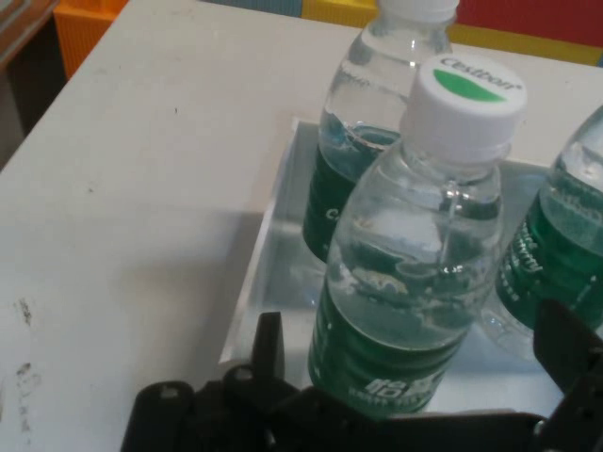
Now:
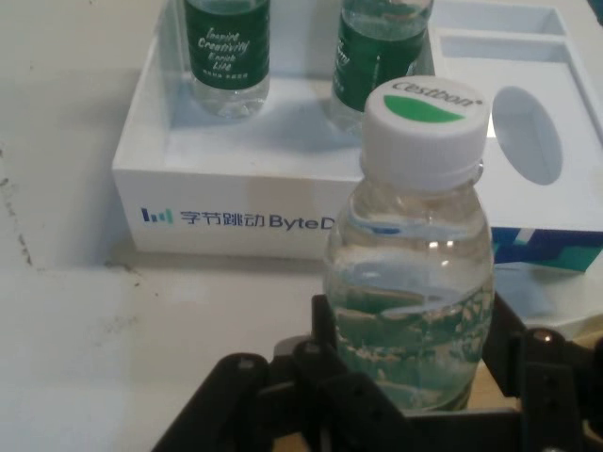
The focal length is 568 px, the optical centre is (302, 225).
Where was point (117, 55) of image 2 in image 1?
[202, 186]
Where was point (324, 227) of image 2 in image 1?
out of view
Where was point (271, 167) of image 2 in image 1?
hidden
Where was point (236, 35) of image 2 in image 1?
hidden
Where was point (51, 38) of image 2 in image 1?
[124, 152]
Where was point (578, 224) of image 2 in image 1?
out of view
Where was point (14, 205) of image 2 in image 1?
[33, 409]
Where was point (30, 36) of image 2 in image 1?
[99, 146]
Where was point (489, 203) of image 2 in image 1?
out of view
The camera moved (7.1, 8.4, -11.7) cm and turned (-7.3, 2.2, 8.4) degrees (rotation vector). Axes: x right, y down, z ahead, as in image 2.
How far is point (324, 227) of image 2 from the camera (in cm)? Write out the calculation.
Match in image 1: out of view, so can't triangulate
Depth: about 35.1 cm
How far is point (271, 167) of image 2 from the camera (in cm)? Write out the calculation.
Match in image 1: hidden, so can't triangulate
Depth: about 42.6 cm
